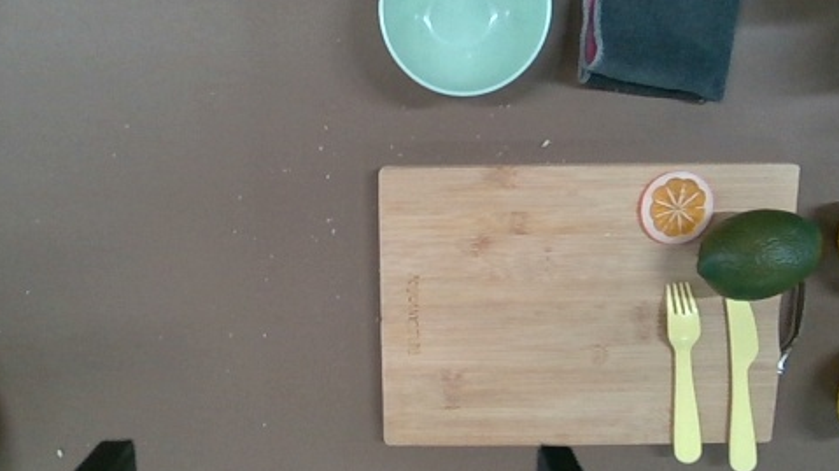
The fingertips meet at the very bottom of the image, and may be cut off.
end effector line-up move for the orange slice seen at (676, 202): Right 239 millimeters / up 27 millimeters
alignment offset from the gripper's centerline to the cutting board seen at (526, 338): Right 128 millimeters / down 87 millimeters
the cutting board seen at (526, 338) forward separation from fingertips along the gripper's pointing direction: 383 millimeters
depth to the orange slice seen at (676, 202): 526 millimeters
